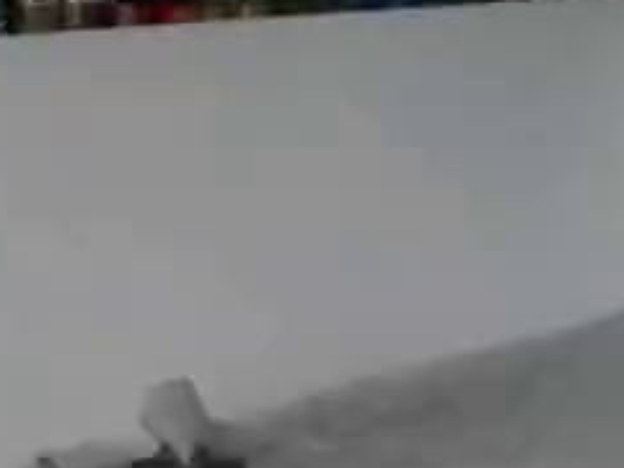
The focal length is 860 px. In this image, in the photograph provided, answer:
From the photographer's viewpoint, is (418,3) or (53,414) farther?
(418,3)

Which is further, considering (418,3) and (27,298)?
(418,3)

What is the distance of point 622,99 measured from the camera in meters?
0.586

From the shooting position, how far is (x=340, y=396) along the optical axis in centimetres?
29.9

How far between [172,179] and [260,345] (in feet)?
0.414

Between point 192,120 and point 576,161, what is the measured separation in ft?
0.692

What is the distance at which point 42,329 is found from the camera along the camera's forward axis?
1.069ft

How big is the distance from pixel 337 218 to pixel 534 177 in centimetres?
12.1

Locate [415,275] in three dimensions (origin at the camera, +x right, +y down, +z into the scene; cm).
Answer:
(4.3, 1.9, 39.4)

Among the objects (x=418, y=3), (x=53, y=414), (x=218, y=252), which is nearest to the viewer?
(x=53, y=414)

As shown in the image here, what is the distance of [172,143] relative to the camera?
46.2 cm

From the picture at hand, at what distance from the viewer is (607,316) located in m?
0.379

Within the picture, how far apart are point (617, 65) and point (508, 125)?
0.140 meters

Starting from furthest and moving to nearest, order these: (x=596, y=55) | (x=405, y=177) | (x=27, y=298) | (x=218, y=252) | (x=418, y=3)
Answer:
(x=418, y=3)
(x=596, y=55)
(x=405, y=177)
(x=218, y=252)
(x=27, y=298)

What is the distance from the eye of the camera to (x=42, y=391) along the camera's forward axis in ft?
0.980

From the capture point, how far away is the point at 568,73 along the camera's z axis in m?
0.608

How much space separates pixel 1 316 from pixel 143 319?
0.189 feet

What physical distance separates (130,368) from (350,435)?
0.287 ft

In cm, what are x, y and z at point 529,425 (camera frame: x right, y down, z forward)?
(7.2, 6.6, 31.1)

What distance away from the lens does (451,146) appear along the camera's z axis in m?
0.503

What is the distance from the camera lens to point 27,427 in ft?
0.930

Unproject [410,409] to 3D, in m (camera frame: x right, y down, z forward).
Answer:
(0.032, 0.060, 0.303)

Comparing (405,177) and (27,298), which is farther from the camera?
(405,177)
